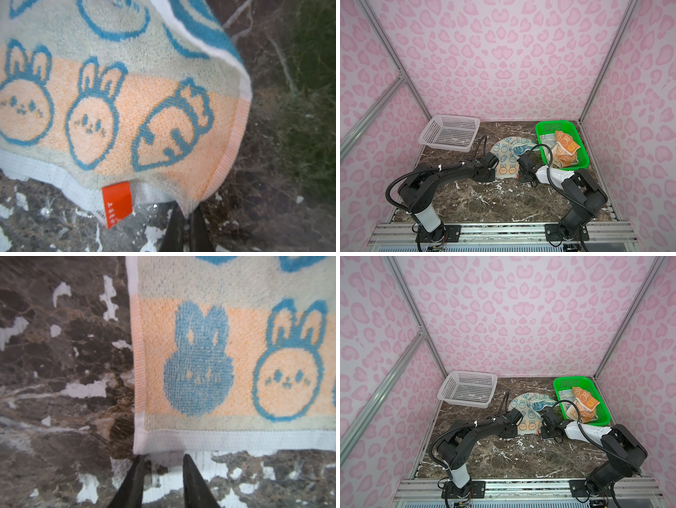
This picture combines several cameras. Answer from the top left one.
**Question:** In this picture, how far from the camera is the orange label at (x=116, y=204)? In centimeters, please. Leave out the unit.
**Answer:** 9.1

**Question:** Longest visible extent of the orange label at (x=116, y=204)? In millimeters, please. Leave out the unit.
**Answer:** 24

